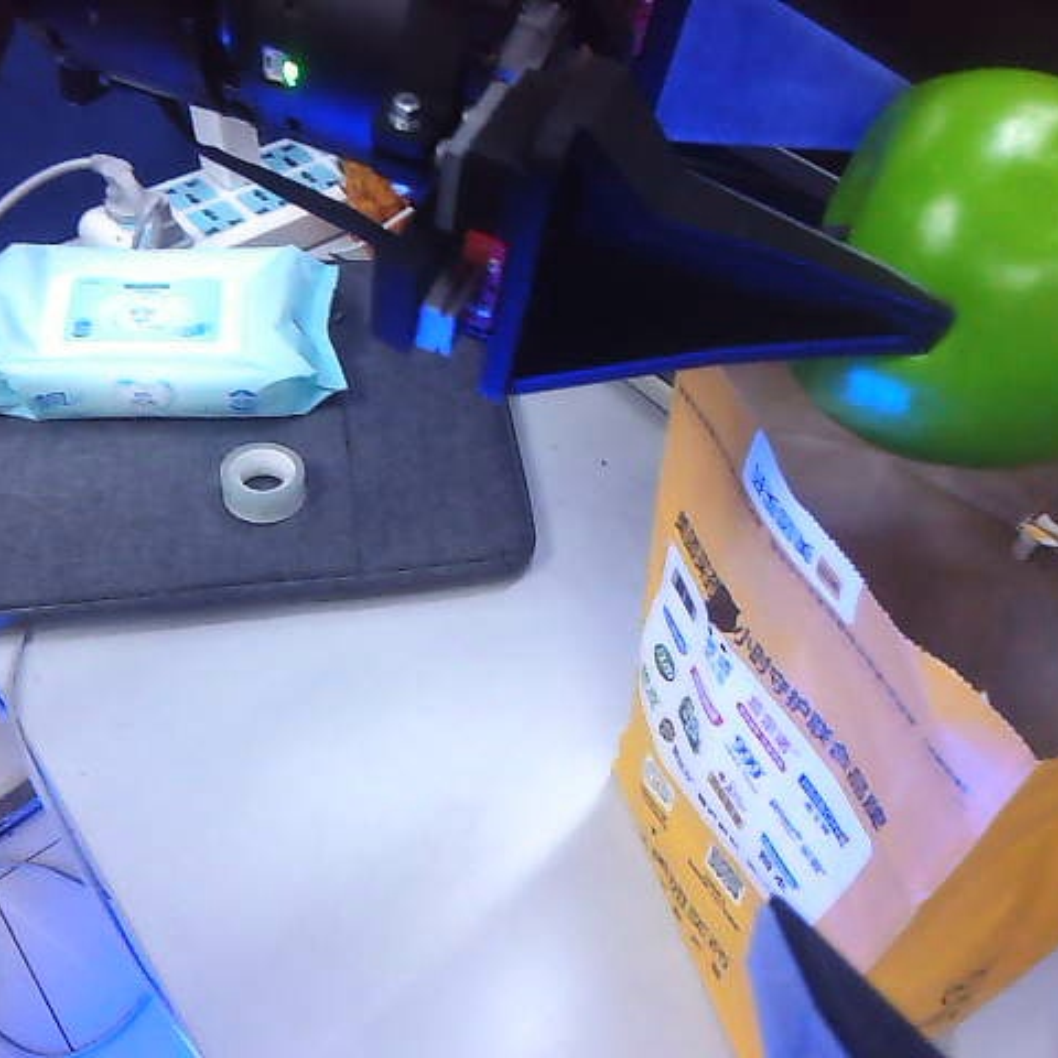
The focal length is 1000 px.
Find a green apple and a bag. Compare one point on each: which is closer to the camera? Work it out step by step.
Green apple: pixel (1003, 186), depth ≈ 18.6 cm
Bag: pixel (812, 761), depth ≈ 27.7 cm
Compare the depths: 18.6 < 27.7
Closer to the camera: green apple
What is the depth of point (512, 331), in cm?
18.3
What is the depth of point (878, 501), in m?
0.34
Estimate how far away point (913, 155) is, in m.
0.20
